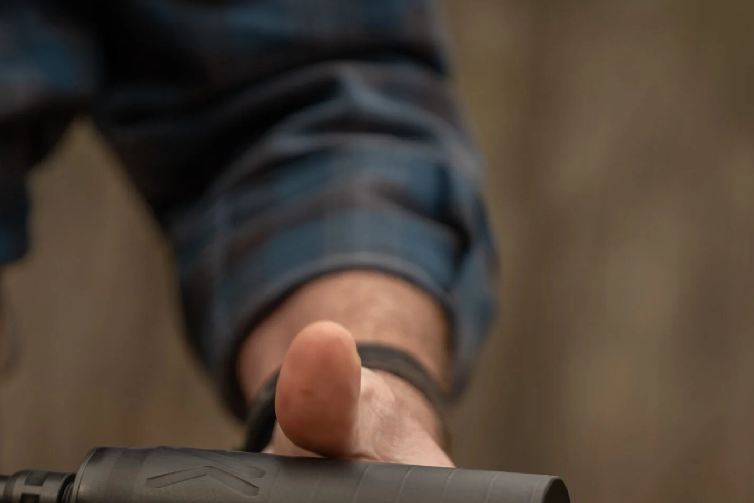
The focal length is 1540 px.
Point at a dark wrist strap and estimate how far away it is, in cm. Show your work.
Position in the image: (368, 360)
Edges: (247, 416), (433, 378)
Span in the image = sqrt((433 - 247)**2 + (416 - 378)**2) = 190 px
Real span ~ 7.1 cm
Depth = focal length * real span / span in the image = 1540 * 7.1 / 190 = 57.5 cm
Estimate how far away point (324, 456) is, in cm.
49.4
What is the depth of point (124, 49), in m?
0.79
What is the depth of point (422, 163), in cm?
68.5
